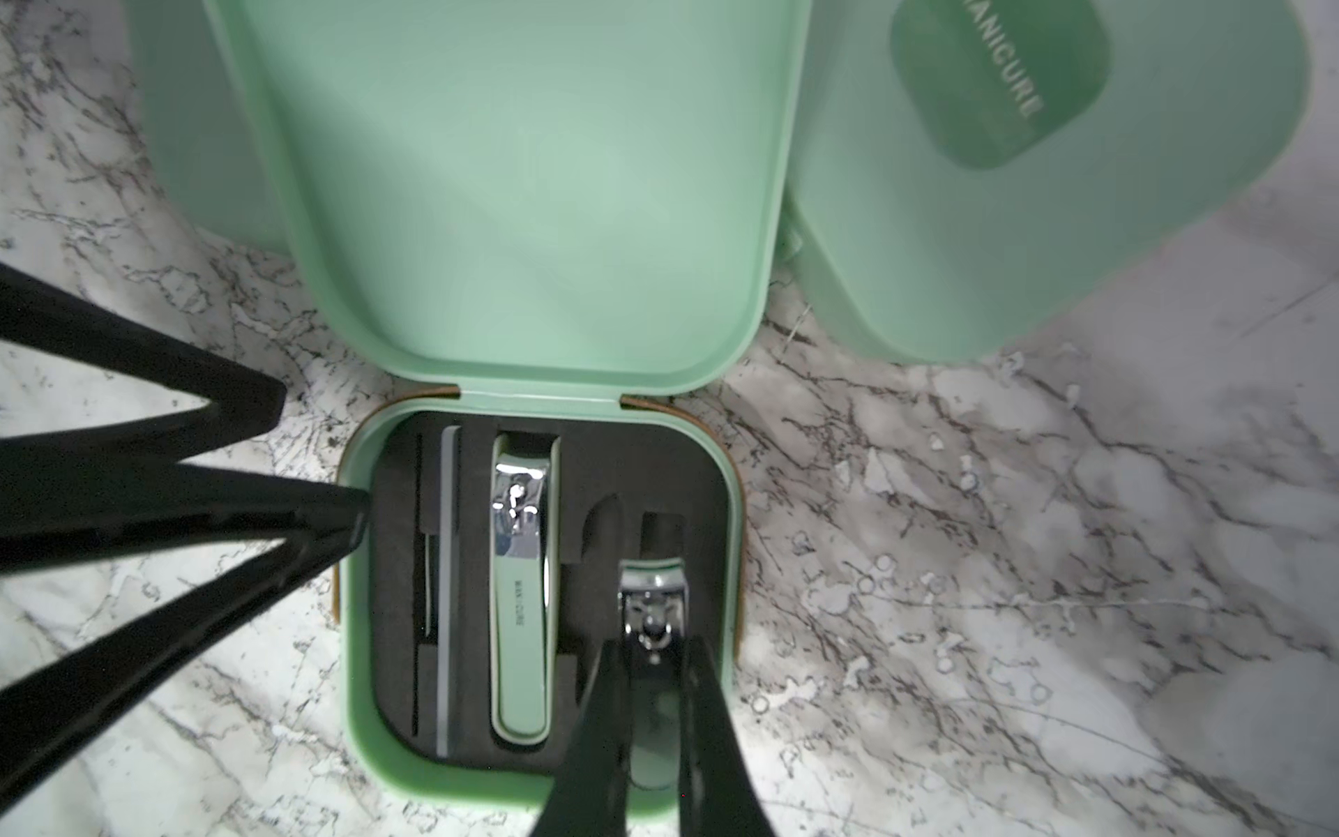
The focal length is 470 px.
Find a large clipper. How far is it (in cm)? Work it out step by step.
Pixel: (519, 616)
Edge pixels: (521, 745), (525, 443)
Apparent size = √((525 - 521)² + (745 - 443)²) = 302 px
Actual size ≈ 8.2 cm
Depth = focal length × actual size / apparent size = 470 × 8.2 / 302 = 12.8 cm
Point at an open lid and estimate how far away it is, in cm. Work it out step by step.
Pixel: (521, 181)
Edge pixels: (279, 197), (780, 197)
Apparent size = 780 - 279 = 501 px
Actual size ≈ 10.0 cm
Depth = focal length × actual size / apparent size = 470 × 10.0 / 501 = 9.4 cm
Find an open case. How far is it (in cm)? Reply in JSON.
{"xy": [448, 786], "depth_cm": 13.3}
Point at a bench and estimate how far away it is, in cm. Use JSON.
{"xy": [1014, 581], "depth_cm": 13.9}
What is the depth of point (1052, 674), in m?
0.140
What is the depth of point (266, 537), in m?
0.090
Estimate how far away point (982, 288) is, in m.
0.108
